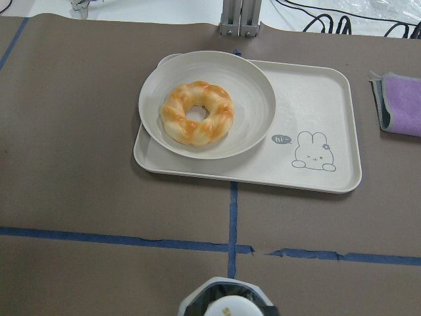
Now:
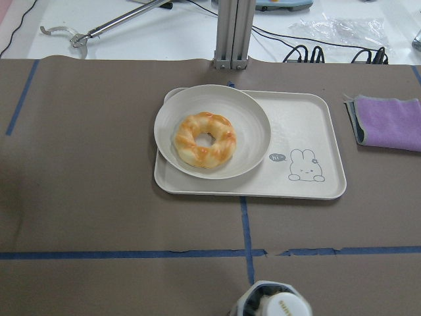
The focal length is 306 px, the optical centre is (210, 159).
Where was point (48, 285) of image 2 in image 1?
out of view
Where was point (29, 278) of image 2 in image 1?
out of view
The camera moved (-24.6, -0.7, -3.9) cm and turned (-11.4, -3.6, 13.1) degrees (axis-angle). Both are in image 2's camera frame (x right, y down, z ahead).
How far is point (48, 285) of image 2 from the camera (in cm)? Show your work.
Match in image 1: out of view, so can't triangulate
Depth by eye ≈ 42.9 cm
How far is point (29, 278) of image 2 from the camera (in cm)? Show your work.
Match in image 1: out of view, so can't triangulate
Depth by eye ≈ 43.6 cm
